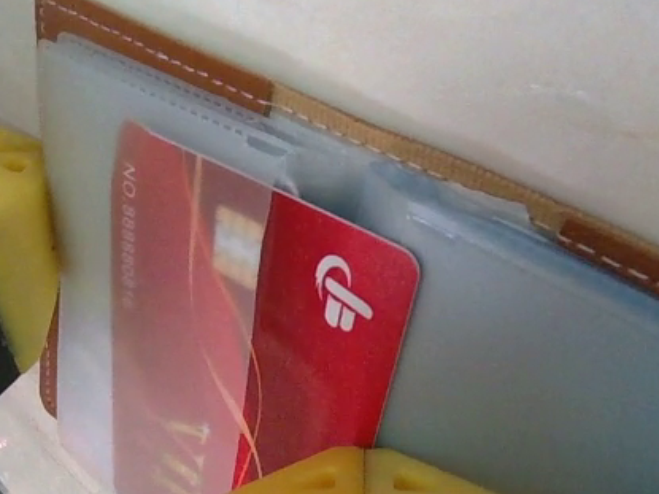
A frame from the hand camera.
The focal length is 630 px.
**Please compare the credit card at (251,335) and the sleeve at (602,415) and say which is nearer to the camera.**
the sleeve

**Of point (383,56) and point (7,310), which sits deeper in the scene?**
point (7,310)

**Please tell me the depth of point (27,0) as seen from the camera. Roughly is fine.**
around 122 millimetres

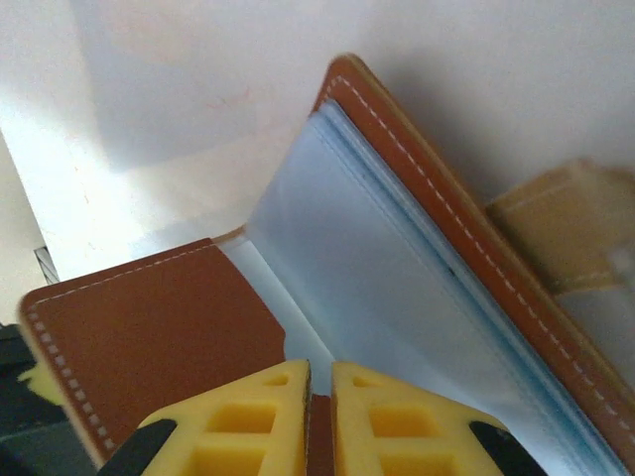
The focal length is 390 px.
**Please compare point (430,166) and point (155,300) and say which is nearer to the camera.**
point (430,166)

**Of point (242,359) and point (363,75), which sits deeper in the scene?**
point (242,359)

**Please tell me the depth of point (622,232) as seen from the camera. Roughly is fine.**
around 65 millimetres

